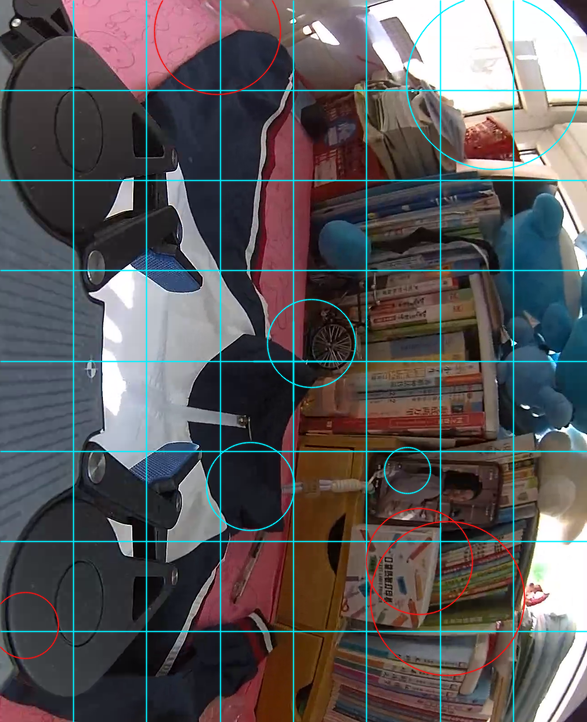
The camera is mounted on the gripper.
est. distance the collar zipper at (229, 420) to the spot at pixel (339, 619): 10 inches
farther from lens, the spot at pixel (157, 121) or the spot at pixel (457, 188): the spot at pixel (457, 188)
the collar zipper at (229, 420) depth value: 12 inches
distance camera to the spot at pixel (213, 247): 12 inches
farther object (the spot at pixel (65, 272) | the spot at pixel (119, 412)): the spot at pixel (119, 412)
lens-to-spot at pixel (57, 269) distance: 2 inches
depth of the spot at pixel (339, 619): 12 inches
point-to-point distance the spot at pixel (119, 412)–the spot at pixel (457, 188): 18 inches
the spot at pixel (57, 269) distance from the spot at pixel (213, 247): 11 inches
